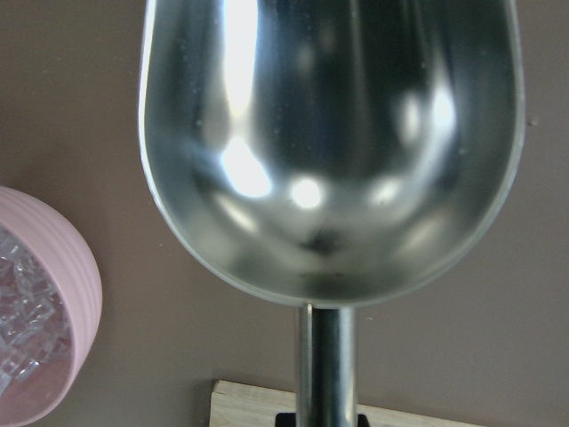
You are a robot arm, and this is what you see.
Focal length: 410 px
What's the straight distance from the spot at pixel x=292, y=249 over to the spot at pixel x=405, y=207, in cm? 3.7 centimeters.
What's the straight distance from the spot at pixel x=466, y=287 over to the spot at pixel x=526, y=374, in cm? 9.9 centimeters.
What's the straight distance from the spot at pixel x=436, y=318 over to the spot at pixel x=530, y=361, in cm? 8.7 centimeters.
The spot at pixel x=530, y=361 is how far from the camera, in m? 0.329 meters.
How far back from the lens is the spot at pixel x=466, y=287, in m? 0.311 meters.
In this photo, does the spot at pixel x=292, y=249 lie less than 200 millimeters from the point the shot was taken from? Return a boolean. True
